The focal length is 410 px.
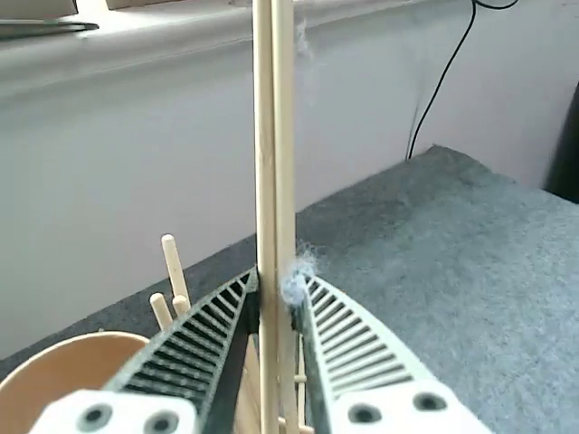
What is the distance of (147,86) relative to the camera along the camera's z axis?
349mm

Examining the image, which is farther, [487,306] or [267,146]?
[487,306]

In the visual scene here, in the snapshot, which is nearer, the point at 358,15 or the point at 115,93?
the point at 115,93

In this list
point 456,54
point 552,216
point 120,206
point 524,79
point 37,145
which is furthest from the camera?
point 524,79

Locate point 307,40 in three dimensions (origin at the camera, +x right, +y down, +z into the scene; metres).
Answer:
(0.018, -0.183, 0.425)

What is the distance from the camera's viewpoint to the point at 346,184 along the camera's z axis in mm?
588

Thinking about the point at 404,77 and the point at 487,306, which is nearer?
the point at 487,306

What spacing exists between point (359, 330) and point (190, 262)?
1.294ft

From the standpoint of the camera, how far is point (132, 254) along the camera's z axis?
16.49 inches

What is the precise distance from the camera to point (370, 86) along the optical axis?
523 millimetres

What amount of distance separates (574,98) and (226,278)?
994mm

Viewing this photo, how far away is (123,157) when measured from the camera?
0.366 m

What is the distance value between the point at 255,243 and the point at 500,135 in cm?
60.2

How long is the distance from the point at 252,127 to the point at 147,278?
199mm

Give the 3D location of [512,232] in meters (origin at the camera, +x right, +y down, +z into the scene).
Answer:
(0.269, 0.020, 0.497)

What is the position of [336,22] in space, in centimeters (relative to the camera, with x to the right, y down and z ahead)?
(4.9, -20.7, 43.7)

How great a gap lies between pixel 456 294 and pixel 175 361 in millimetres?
389

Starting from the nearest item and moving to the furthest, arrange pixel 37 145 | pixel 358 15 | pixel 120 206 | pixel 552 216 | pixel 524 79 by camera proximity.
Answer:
pixel 37 145 → pixel 120 206 → pixel 358 15 → pixel 552 216 → pixel 524 79

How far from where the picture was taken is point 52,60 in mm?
279

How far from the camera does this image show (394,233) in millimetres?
505

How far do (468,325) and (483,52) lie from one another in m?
0.464

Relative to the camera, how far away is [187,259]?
466 mm

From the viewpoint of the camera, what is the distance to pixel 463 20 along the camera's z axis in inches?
22.54
